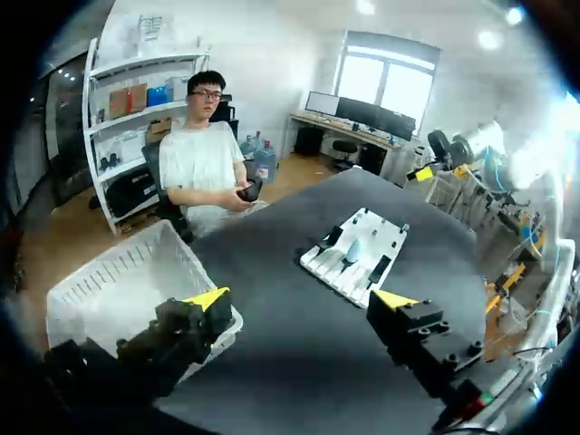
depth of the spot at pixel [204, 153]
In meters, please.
About 0.790 meters.
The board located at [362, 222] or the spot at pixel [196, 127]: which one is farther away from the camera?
The spot at pixel [196, 127] is deeper.
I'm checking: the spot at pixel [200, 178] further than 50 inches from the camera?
nope
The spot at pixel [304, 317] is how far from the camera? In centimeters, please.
It's 27.0 centimeters away.
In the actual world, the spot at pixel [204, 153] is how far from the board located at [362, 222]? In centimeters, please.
Around 76.3 centimeters.
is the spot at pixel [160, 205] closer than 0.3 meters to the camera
nope
